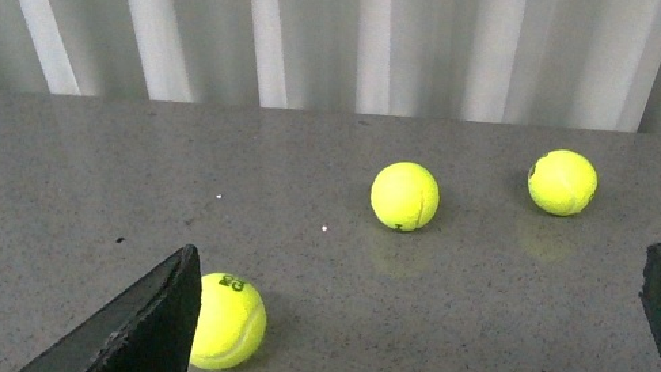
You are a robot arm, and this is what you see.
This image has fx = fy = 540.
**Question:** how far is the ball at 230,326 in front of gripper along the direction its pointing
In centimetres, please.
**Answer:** 18.0 centimetres.

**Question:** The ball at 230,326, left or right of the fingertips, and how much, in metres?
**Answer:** Close to 0.101 metres left.

